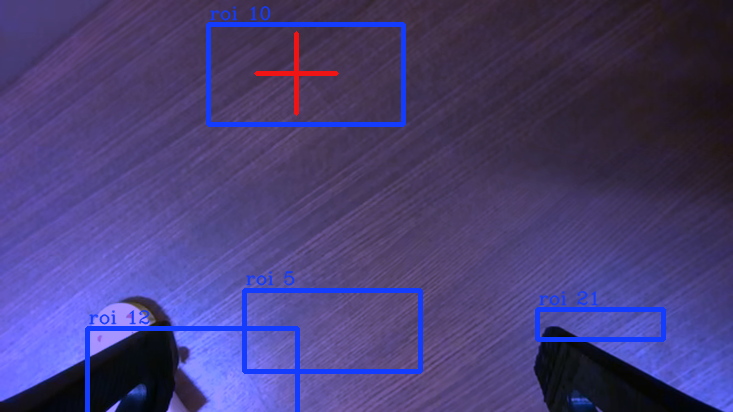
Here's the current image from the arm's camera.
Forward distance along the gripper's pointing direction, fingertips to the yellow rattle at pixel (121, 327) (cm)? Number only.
13.7
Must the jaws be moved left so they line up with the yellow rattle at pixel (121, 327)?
Yes.
